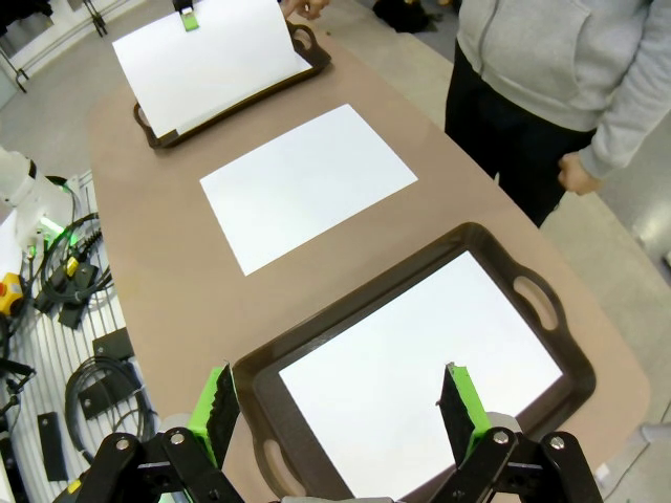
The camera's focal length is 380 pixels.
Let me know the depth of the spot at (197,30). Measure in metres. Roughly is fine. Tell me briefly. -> The distance between the lens and the spot at (197,30) is 0.56 metres.
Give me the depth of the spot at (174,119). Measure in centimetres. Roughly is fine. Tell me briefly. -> The camera sees the spot at (174,119) at a depth of 64 centimetres.
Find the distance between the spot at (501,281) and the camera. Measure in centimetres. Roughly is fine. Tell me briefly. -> The camera sees the spot at (501,281) at a depth of 47 centimetres.
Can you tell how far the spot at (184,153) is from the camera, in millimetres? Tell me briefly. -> The camera is separated from the spot at (184,153) by 645 millimetres.
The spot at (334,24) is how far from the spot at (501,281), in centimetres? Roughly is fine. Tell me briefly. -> From the spot at (501,281) to the spot at (334,24) it is 246 centimetres.
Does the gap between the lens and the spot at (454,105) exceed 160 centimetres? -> no
